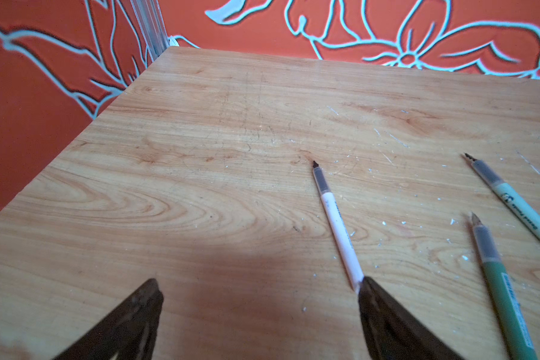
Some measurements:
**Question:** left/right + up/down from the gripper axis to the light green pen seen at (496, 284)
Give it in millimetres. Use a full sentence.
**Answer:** To center the light green pen seen at (496, 284) on the tool axis, the gripper moves 180 millimetres to the right and 49 millimetres down.

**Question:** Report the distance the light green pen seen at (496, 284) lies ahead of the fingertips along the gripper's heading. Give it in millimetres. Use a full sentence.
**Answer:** In the pointing direction, the distance still to close between the jaws and the light green pen seen at (496, 284) is 36 millimetres.

